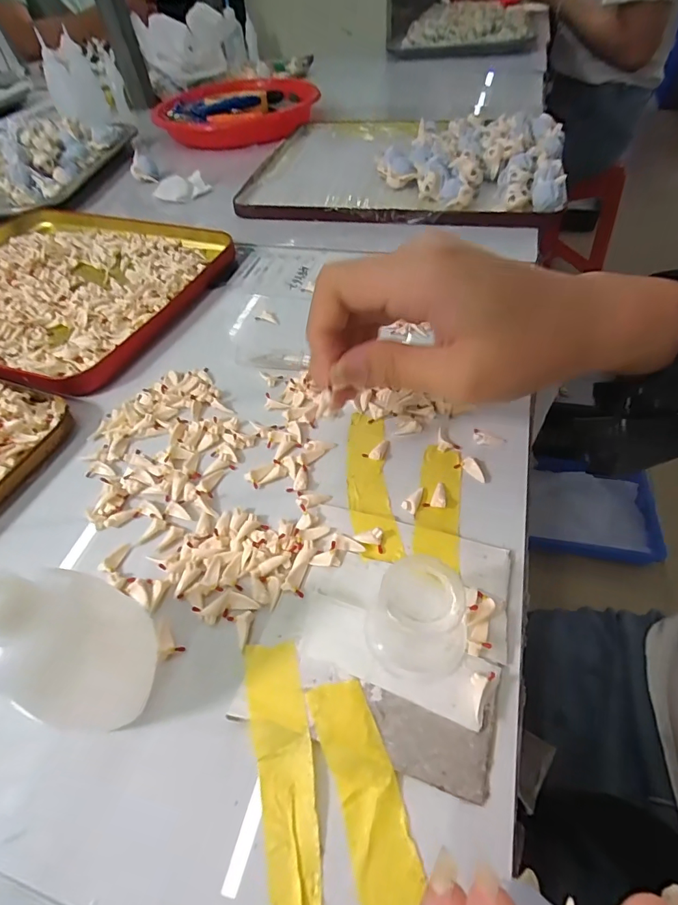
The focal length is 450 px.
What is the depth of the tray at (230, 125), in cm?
62.7
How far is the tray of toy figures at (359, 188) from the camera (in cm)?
46.3
